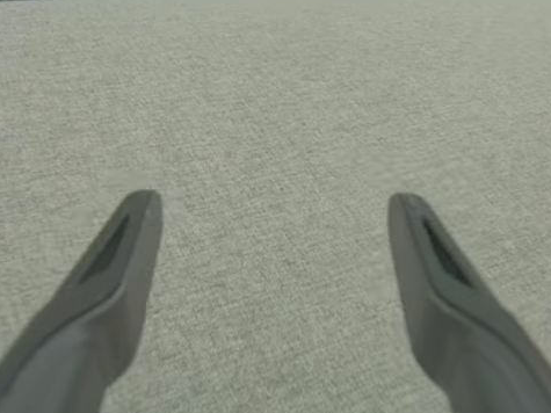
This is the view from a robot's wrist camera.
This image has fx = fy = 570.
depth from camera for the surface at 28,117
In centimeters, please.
The depth is 22.0cm.
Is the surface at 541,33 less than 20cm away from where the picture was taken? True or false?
false
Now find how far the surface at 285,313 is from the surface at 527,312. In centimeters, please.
Roughly 8.6cm.
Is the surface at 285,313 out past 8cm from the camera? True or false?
true
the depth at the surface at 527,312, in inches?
Estimated at 7.7in.
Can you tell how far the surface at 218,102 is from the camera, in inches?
Around 9.9in.
